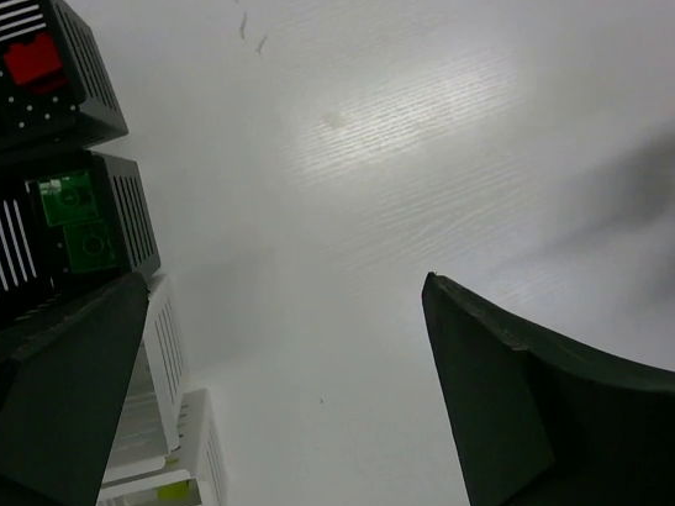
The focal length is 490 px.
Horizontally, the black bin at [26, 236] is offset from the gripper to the left.
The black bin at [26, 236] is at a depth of 0.303 m.
